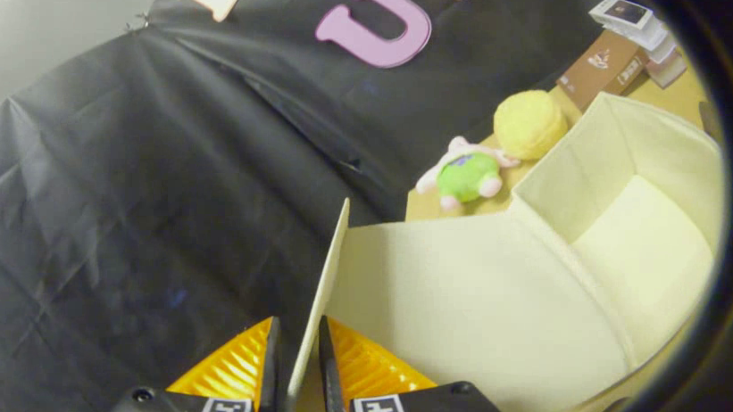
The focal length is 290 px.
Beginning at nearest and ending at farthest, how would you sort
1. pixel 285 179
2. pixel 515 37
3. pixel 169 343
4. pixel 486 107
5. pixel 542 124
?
1. pixel 542 124
2. pixel 169 343
3. pixel 515 37
4. pixel 486 107
5. pixel 285 179

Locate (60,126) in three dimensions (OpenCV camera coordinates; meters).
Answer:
(-0.912, -0.297, 0.484)

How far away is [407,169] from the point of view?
1.061 m

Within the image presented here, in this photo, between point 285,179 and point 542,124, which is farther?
point 285,179

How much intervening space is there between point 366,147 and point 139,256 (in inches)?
32.76

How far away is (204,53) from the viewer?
852mm

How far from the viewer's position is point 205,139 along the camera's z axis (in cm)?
82.5

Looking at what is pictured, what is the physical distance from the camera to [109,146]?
59.9 cm

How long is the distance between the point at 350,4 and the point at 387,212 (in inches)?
33.96

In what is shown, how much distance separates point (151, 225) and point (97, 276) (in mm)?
229

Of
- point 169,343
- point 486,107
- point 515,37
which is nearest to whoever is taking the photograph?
point 169,343

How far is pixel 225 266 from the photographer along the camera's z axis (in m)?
0.734

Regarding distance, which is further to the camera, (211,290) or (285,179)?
(285,179)

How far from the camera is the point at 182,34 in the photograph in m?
0.797

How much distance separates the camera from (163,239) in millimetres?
643

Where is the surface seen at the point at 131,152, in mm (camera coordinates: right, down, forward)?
(-679, -190, 646)

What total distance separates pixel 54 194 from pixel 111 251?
267 mm

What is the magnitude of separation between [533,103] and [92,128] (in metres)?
1.168

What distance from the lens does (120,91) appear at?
655 mm

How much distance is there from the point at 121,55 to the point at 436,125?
121.2 centimetres

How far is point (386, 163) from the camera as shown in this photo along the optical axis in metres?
1.055

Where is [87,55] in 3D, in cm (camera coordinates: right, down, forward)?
(-100.5, -68.7, 56.4)
